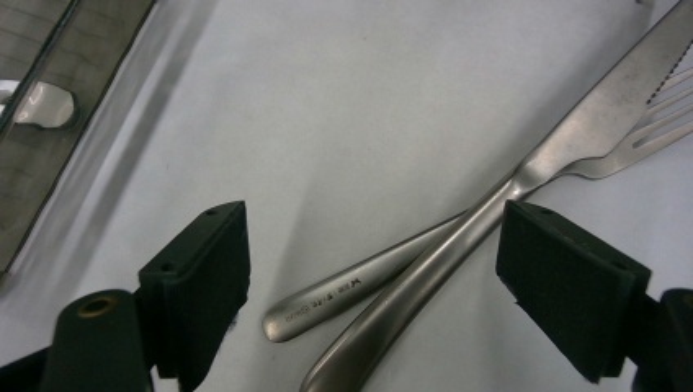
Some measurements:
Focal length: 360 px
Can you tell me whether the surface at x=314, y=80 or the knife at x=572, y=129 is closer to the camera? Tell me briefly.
The knife at x=572, y=129 is in front.
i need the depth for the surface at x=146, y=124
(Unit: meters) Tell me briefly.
0.143 m from the camera.
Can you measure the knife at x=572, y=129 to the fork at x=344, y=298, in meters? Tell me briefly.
The distance is about 0.103 m.
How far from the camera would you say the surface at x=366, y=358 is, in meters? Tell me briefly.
About 0.123 m.
